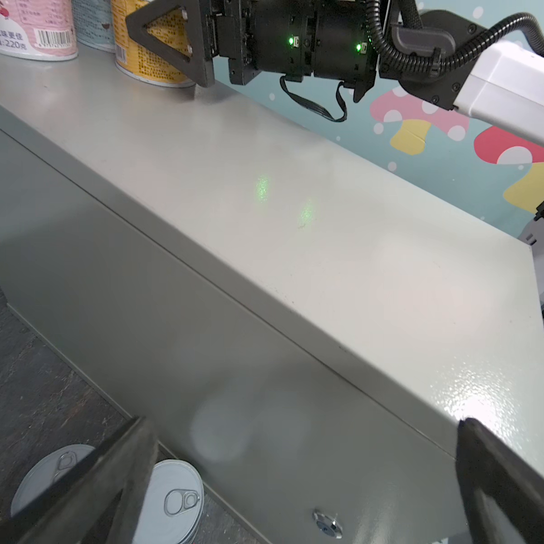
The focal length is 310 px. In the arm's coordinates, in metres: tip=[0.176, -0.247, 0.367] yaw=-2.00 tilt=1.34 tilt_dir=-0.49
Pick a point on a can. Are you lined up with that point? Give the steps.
Can: at (26, 29)
Spot straight below the gripper: (292, 451)
Error right in the image ~ -0.226 m
Error up in the image ~ 0.253 m
Image right, in the arm's axes = (cos(yaw), sin(yaw)) = (cos(-2.00), sin(-2.00)) = (-0.416, -0.909)
Image up, in the arm's axes = (-sin(yaw), cos(yaw)) = (0.909, -0.416)
Move = error right * image right + error up * image up = -0.226 * (-0.416, -0.909) + 0.253 * (0.909, -0.416) = (0.324, 0.100) m
Target = tip + move = (0.176, -0.247) + (0.324, 0.100) = (0.500, -0.147) m
Distance to move = sqrt(0.324**2 + 0.100**2) = 0.339 m
Lined up (within 0.02 m)? 0.339 >= 0.02, so no
